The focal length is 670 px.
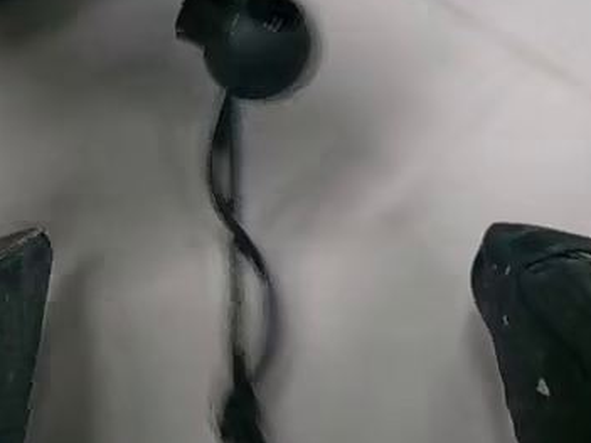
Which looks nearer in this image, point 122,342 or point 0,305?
point 0,305

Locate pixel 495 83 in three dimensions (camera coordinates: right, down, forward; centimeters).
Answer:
(4.8, -3.4, 16.9)

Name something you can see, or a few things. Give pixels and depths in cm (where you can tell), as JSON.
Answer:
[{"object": "cord", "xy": [241, 322]}, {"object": "round toggle", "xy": [256, 34], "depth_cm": 10.7}]

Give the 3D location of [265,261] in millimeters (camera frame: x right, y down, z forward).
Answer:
(-5, 7, 117)

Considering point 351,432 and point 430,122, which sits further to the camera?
point 430,122

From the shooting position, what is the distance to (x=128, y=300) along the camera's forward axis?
0.352ft

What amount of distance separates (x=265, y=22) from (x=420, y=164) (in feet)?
0.164

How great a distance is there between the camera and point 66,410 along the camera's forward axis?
3.71 inches

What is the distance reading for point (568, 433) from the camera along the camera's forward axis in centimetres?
7.8

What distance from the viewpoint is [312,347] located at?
0.107m

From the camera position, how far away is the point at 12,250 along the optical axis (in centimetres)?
8.0

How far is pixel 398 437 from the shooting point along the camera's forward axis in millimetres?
97

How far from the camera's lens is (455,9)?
7.32 inches

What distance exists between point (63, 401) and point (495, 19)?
6.00 inches

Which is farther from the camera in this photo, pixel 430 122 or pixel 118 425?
pixel 430 122

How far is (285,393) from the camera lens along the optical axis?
0.333ft

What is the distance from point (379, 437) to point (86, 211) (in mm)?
61
